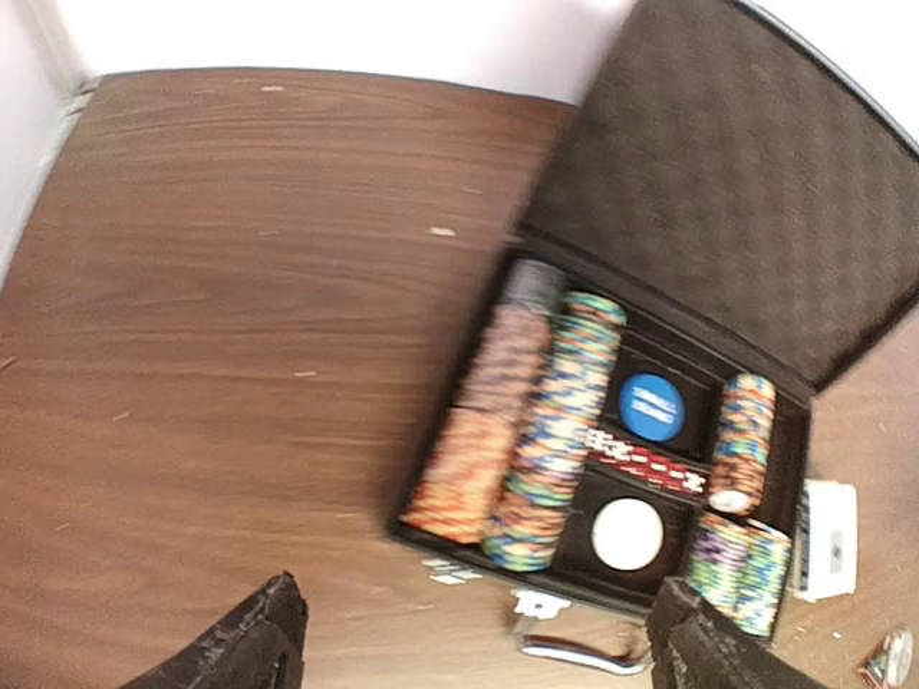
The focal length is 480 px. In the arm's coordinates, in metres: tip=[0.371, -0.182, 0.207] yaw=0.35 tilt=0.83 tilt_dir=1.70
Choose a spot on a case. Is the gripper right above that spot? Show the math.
Case: pixel (728, 190)
Going straight down, the gripper lands at: (402, 564)
Error right in the picture ≈ 0.178 m
Error up in the picture ≈ 0.210 m
Picture right, in the arm's axes = (cos(yaw), sin(yaw)) = (cos(0.35), sin(0.35)) = (0.939, 0.343)
Picture up, in the arm's axes = (-sin(yaw), cos(yaw)) = (-0.343, 0.939)
Move = error right · picture right + error up · picture up = 0.178 · (0.939, 0.343) + 0.210 · (-0.343, 0.939) = (0.095, 0.258) m
Target = tip + move = (0.371, -0.182) + (0.095, 0.258) = (0.466, 0.076) m
Length of the move = √(0.095² + 0.258²) = 0.275 m
Lined up (within 0.02 m)? 0.275 ≥ 0.02, so no
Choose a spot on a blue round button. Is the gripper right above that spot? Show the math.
Blue round button: pixel (649, 398)
Going straight down, the gripper lands at: (402, 564)
Error right in the picture ≈ 0.169 m
Error up in the picture ≈ 0.111 m
Picture right, in the arm's axes = (cos(yaw), sin(yaw)) = (cos(0.35), sin(0.35)) = (0.939, 0.343)
Picture up, in the arm's axes = (-sin(yaw), cos(yaw)) = (-0.343, 0.939)
Move = error right · picture right + error up · picture up = 0.169 · (0.939, 0.343) + 0.111 · (-0.343, 0.939) = (0.121, 0.162) m
Target = tip + move = (0.371, -0.182) + (0.121, 0.162) = (0.492, -0.020) m
Length of the move = √(0.121² + 0.162²) = 0.202 m
Lined up (within 0.02 m)? 0.202 ≥ 0.02, so no
